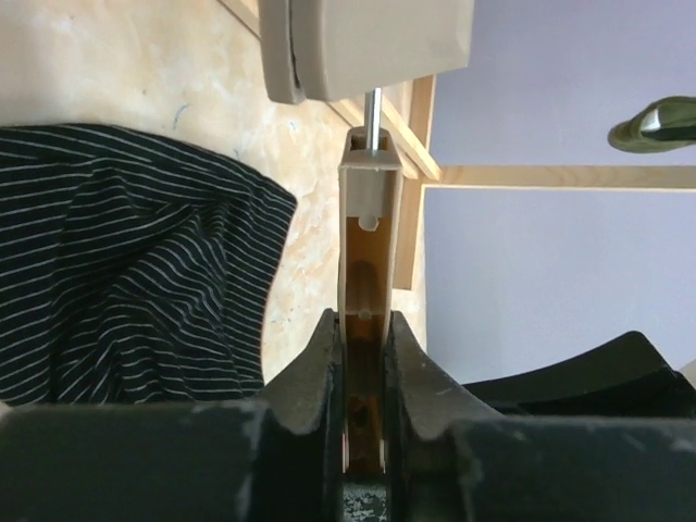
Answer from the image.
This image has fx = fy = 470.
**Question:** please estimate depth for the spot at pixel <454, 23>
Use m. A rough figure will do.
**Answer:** 0.10 m

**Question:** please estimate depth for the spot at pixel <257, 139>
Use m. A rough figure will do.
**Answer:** 0.31 m

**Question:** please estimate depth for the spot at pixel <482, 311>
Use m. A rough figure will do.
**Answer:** 0.71 m

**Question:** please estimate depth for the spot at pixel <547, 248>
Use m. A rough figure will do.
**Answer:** 0.65 m

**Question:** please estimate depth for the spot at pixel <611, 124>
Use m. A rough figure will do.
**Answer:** 0.58 m

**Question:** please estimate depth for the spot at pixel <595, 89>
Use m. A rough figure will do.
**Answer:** 0.58 m

